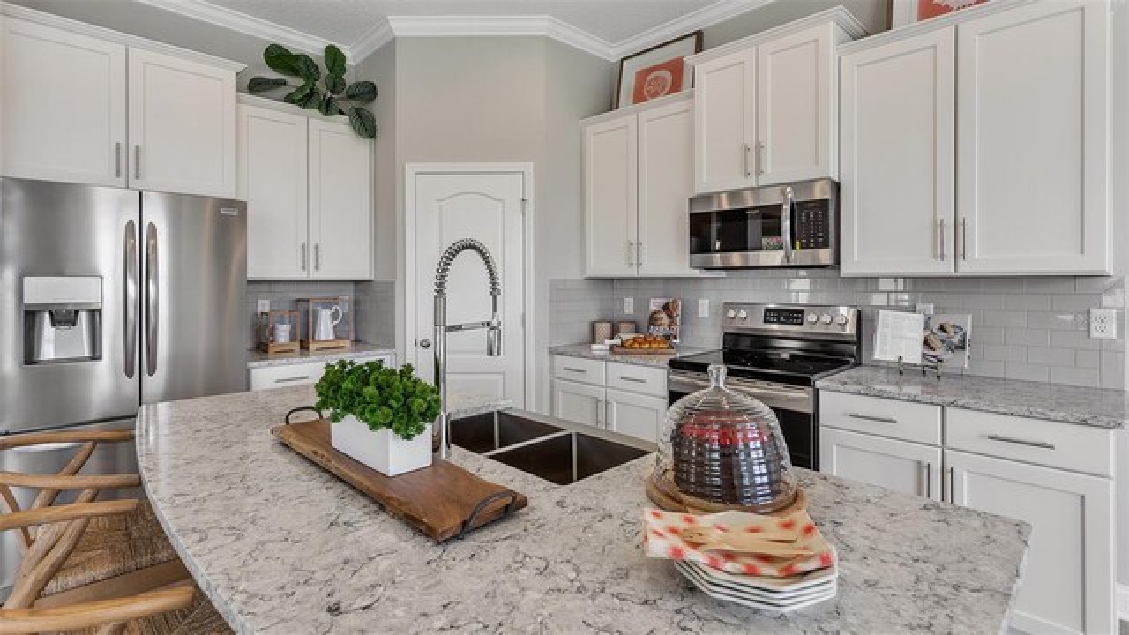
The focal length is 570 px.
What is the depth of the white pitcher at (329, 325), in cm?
379.1
